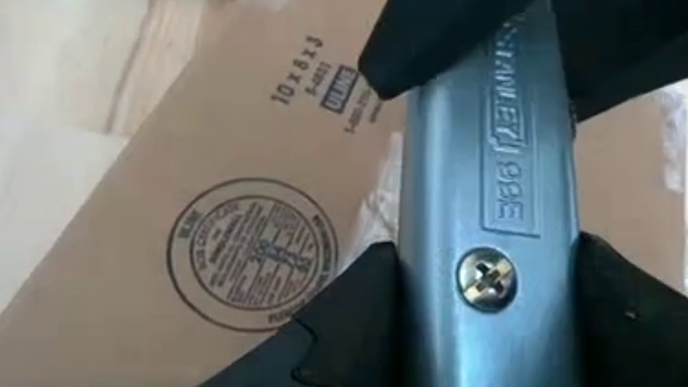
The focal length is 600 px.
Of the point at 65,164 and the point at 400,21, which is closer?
the point at 400,21

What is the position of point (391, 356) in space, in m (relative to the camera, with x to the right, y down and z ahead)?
(0.007, 0.023, 0.087)

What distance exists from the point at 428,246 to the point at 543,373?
0.080ft

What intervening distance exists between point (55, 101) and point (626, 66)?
0.891 ft

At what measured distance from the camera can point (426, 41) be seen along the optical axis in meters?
0.10

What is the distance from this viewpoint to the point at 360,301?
0.08 meters

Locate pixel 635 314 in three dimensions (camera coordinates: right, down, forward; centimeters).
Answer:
(3.7, 1.6, 7.3)

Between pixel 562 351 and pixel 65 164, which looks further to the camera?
pixel 65 164

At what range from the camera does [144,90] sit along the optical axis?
323mm

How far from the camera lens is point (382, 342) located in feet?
0.26

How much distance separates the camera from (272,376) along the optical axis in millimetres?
64

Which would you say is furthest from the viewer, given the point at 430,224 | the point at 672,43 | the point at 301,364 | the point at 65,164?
the point at 65,164

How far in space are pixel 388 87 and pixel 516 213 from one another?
0.104ft

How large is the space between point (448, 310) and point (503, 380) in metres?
0.01

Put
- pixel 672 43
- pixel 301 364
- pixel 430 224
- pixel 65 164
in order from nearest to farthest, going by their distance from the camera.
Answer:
1. pixel 301 364
2. pixel 430 224
3. pixel 672 43
4. pixel 65 164

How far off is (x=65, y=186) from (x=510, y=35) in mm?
241

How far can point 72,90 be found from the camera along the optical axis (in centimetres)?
31.1

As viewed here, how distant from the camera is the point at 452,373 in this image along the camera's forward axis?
0.08 meters

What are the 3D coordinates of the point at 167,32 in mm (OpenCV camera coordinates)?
(-95, -89, 343)

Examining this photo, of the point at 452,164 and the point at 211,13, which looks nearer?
the point at 452,164

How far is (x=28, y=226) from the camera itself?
0.28 meters

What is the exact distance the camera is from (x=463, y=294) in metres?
0.09

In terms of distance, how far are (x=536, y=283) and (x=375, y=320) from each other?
0.087 feet
